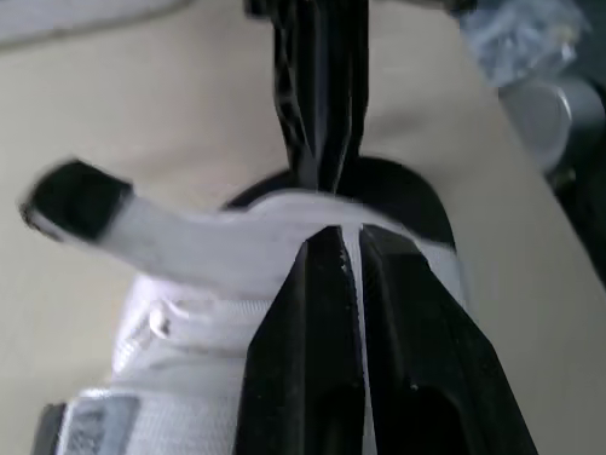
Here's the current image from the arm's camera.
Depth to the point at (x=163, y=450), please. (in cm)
I'd say 9.0 cm.

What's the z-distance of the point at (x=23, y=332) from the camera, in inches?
That's 5.8 in.

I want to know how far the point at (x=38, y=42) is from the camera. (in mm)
Its depth is about 200 mm.

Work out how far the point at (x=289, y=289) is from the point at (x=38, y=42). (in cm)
It's about 19.0 cm.

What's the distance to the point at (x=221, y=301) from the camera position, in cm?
Around 9.8 cm.

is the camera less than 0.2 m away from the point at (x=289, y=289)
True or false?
True

